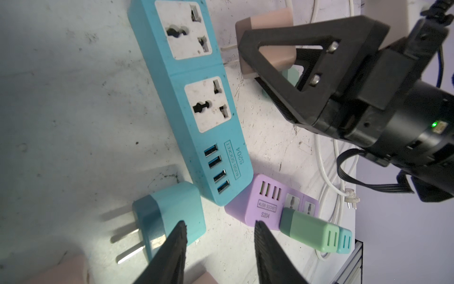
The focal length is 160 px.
Question: If the photo were cut along a vertical line running between the loose teal plug at x=172, y=211 and the green plug at x=307, y=231, which piece would hold the loose teal plug at x=172, y=211, the left or right one?
Answer: left

Question: Suppose the picture is spun 180°: on which side of the loose teal plug at x=172, y=211 does the small teal plug at x=345, y=241 land, left or right?
Answer: left

Question: Reading this photo left to right like a line of text, which comes first, the blue power strip or the green plug at x=307, y=231?
Answer: the blue power strip

Question: If you slide a card upward over the picture from the bottom, which of the blue power strip or the loose teal plug at x=172, y=211 disappears later?
Answer: the blue power strip

Question: If a laser pointer held at the small teal plug at x=345, y=241 put its dot on the blue power strip, in which direction across the image was it shining, right or left?
Answer: left

